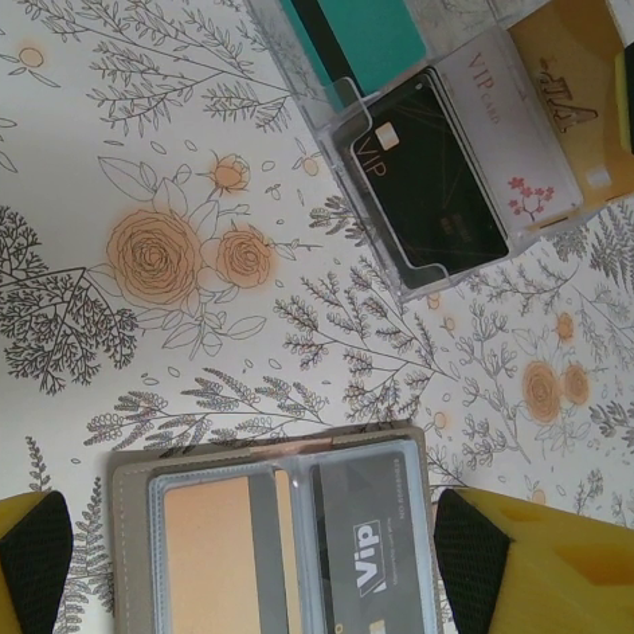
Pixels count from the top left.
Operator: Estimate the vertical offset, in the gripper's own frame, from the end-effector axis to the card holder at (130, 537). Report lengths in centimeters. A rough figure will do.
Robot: down by 8
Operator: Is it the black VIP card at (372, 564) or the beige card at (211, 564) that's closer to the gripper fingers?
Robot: beige card
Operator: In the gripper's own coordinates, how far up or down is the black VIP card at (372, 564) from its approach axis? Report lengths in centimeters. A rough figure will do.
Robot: down by 12
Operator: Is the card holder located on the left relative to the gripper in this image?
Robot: Yes.
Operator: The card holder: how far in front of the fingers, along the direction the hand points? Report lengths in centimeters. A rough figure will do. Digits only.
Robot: 6
